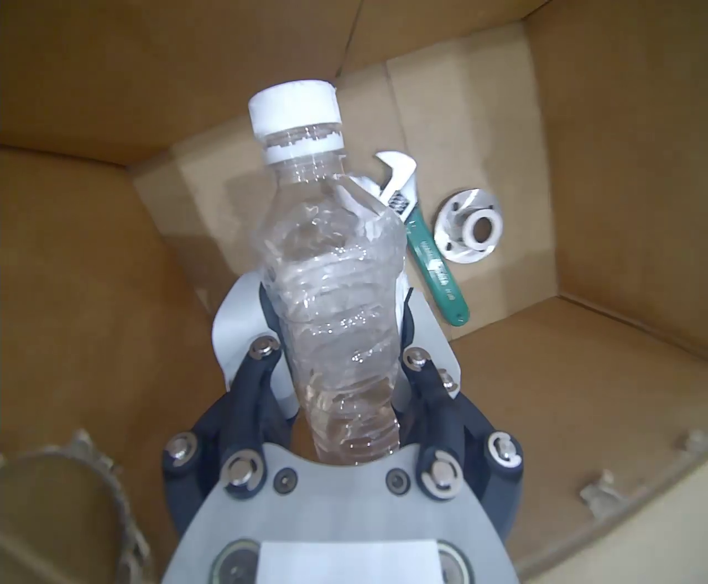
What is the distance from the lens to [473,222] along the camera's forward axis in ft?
0.633

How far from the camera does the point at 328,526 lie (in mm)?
51

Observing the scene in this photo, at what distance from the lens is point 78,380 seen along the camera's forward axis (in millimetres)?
89

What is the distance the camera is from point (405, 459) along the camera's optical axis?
2.42 inches

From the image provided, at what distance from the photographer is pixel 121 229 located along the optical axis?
0.461ft

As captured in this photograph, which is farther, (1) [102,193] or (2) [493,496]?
(1) [102,193]

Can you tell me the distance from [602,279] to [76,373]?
0.321 meters

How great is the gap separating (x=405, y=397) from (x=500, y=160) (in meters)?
0.201

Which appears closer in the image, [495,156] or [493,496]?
[493,496]

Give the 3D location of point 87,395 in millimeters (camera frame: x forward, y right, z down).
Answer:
(90, -93, 36)

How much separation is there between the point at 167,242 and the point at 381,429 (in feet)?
0.597

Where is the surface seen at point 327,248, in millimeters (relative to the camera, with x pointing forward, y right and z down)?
(90, -5, -16)

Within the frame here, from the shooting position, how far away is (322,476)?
2.31 inches

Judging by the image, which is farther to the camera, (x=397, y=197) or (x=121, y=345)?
(x=397, y=197)

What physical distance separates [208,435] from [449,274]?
195 millimetres

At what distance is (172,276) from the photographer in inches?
6.82

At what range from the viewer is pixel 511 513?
0.192 ft
